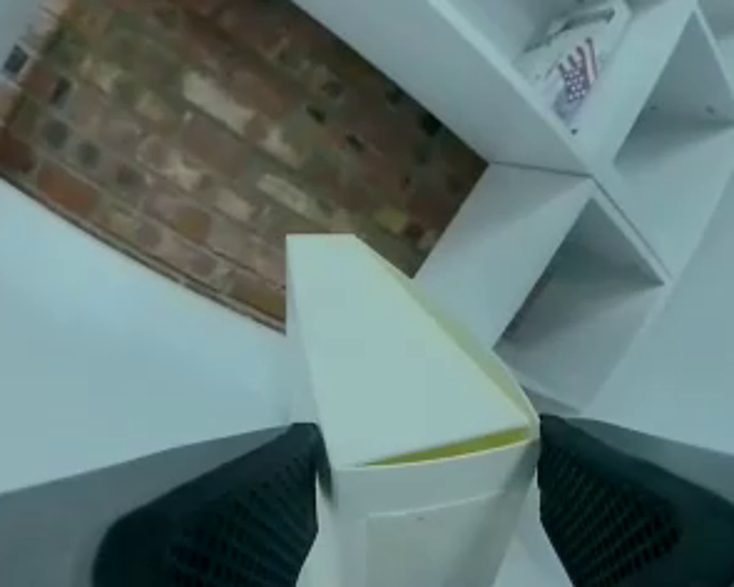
What is the distance between the camera and the spot at x=123, y=185?
Options: 51cm | 109cm
-> 51cm
Report the depth value at the spot at x=394, y=583.
Options: 6cm | 10cm
-> 10cm
How far back from the lens is the spot at x=439, y=23?
Options: 28cm | 48cm | 16cm
-> 28cm
Camera distance of the spot at x=406, y=553?
Options: 9cm | 13cm
-> 9cm
